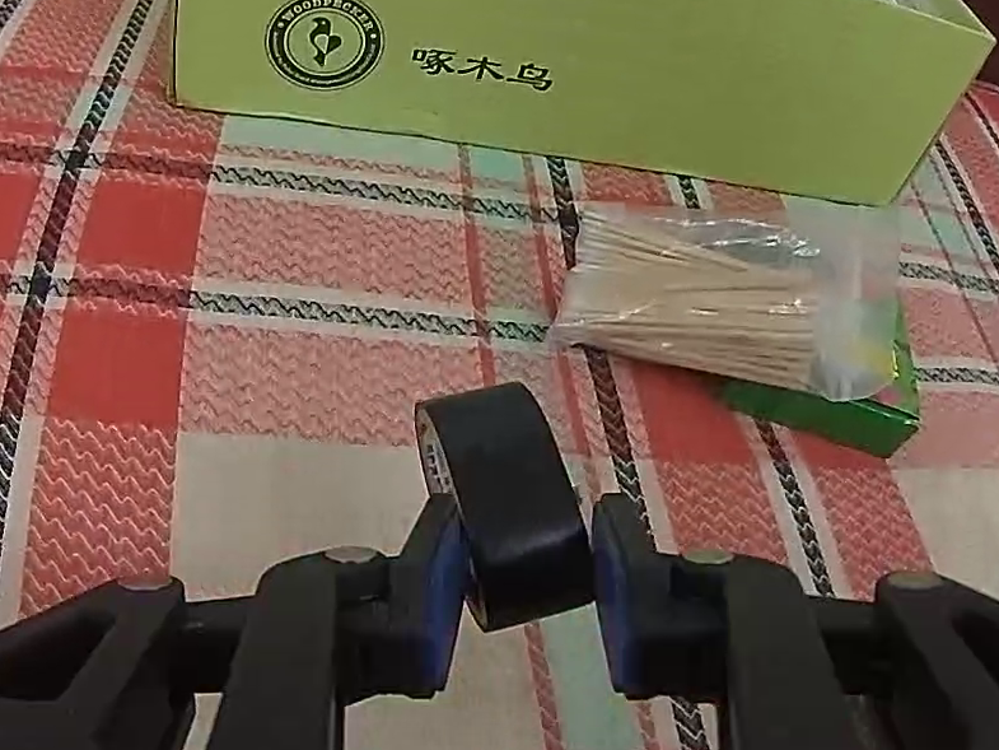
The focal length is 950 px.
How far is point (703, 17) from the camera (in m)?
0.289
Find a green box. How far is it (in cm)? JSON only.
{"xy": [336, 0], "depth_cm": 26.9}
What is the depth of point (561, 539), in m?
0.141
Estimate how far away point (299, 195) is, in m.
0.277
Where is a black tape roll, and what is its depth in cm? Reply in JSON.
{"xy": [484, 443], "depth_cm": 15.3}
